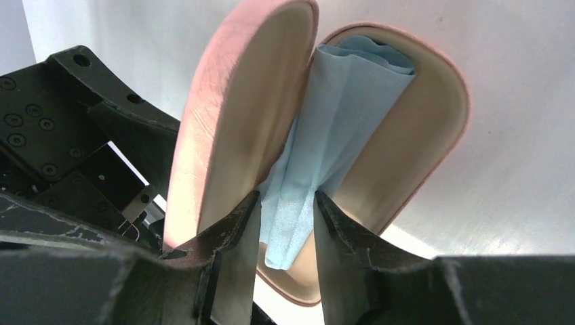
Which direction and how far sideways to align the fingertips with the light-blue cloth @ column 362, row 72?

Right by 2.9 cm.

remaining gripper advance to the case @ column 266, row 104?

0.6 cm.

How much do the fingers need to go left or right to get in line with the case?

Left by 0.7 cm.

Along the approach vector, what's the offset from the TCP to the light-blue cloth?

1.5 cm.

